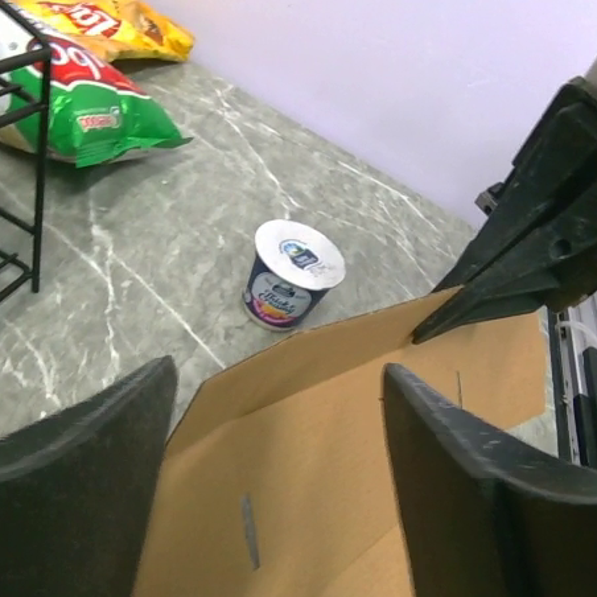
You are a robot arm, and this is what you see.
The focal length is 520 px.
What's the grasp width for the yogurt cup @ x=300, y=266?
Close to 6.0 cm.
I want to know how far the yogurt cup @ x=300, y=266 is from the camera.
About 37.8 cm.
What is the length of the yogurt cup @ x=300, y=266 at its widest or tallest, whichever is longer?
It measures roughly 8.4 cm.
